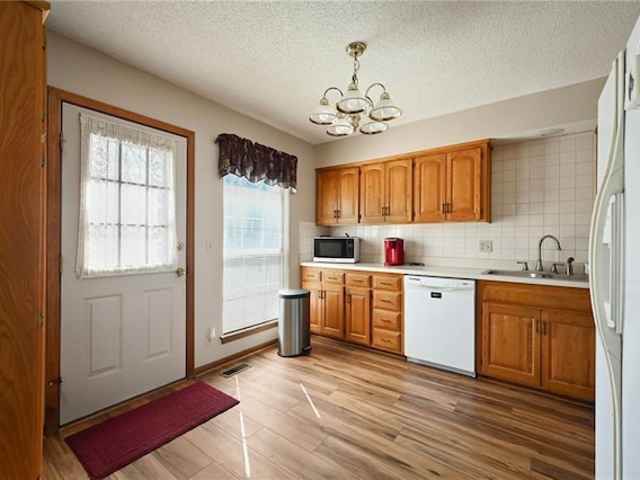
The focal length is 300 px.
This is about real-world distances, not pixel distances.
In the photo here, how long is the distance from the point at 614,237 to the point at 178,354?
9.34ft

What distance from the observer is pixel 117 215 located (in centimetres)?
221

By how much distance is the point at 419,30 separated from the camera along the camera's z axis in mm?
1894

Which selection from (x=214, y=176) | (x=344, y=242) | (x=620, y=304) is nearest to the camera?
(x=620, y=304)

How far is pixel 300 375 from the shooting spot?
2.73 m

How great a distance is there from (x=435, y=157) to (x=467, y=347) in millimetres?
1899

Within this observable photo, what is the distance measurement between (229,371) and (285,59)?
2663 mm

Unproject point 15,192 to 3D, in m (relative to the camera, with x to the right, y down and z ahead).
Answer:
(-1.00, -0.16, 0.99)

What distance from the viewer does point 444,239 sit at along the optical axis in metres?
3.47

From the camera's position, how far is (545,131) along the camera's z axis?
8.94 feet

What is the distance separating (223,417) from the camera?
209cm

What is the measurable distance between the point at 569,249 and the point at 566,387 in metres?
1.21

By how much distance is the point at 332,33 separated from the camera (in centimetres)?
190

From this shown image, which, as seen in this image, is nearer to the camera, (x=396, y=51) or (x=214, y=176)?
(x=396, y=51)

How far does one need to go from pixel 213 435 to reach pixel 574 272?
3.24 m

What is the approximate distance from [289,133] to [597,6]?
2.78 m

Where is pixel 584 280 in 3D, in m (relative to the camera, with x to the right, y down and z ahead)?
(2.13, 0.32, 2.46)

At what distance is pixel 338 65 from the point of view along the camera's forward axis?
7.44ft

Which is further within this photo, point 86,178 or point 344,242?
point 344,242

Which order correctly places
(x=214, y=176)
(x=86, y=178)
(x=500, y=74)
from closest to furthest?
(x=86, y=178) → (x=500, y=74) → (x=214, y=176)

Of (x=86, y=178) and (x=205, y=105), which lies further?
(x=205, y=105)

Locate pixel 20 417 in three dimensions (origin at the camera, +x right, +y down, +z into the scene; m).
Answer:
(-1.01, 0.60, 1.01)

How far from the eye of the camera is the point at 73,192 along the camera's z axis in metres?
1.99
